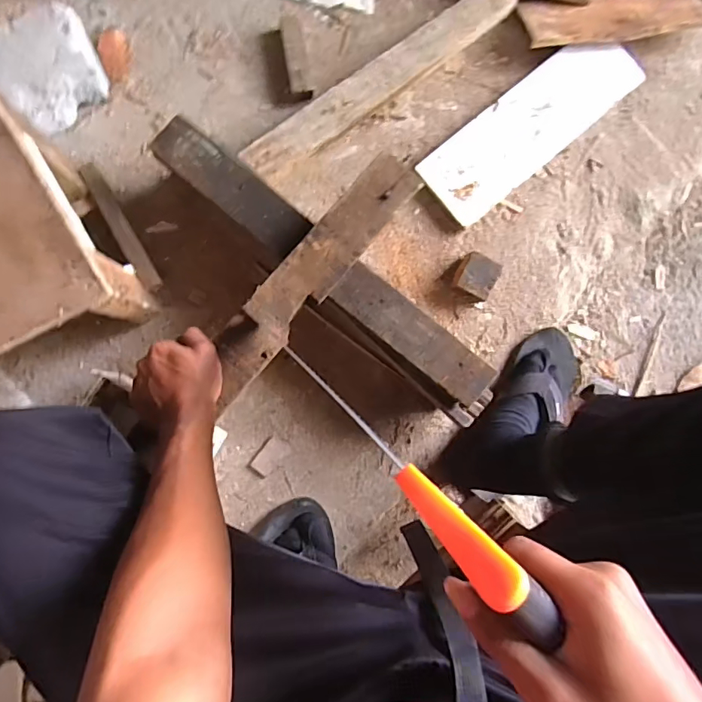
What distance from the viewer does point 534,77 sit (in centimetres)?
75.9

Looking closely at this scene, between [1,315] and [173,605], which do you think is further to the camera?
[1,315]

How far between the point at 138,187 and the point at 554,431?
0.631 meters

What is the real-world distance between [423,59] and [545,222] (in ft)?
0.997

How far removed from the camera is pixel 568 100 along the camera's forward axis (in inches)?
29.98

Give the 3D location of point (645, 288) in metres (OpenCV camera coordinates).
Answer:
(0.500, -0.107, 0.825)

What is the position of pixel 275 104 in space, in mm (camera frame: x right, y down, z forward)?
(-112, -364, 718)

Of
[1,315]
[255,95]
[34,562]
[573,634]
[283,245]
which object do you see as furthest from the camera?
[255,95]

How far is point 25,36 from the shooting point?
61.3 cm

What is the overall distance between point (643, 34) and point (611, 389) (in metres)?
0.565

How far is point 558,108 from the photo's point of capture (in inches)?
29.86

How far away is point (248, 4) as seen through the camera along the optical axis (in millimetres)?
713

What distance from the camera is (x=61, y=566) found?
1.215ft

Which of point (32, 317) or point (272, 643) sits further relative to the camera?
point (32, 317)

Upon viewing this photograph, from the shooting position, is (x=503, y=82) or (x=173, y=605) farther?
(x=503, y=82)

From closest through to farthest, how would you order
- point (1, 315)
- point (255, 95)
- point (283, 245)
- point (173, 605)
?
1. point (173, 605)
2. point (1, 315)
3. point (283, 245)
4. point (255, 95)

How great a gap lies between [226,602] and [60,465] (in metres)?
0.174

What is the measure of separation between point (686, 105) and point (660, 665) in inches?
35.32

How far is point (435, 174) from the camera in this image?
720mm

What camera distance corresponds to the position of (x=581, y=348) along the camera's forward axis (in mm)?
792

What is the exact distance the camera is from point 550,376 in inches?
27.92

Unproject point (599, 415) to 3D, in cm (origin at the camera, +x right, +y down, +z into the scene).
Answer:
(25.4, 6.6, 49.7)

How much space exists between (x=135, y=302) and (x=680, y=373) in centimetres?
84.1
